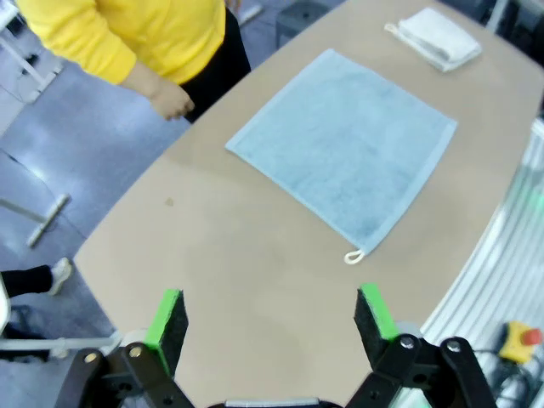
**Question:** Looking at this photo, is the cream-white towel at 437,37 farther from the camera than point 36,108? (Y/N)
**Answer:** N

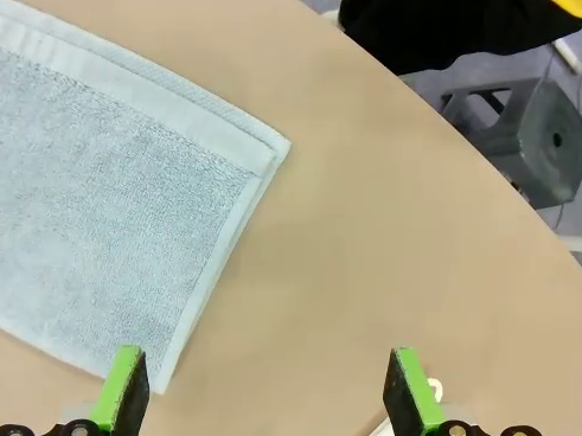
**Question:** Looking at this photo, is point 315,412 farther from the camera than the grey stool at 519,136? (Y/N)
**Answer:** N

